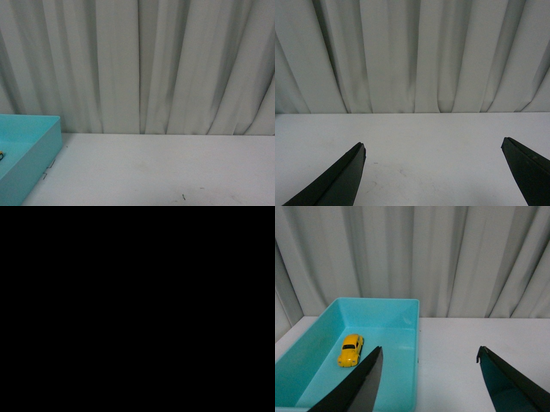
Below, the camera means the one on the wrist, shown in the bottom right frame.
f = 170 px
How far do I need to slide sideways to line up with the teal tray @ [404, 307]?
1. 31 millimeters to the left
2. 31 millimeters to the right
1
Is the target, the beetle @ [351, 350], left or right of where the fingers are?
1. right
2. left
2
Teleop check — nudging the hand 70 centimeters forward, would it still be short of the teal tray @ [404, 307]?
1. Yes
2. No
2
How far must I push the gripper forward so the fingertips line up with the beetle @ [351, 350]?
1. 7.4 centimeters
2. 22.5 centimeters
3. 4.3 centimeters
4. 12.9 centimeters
2
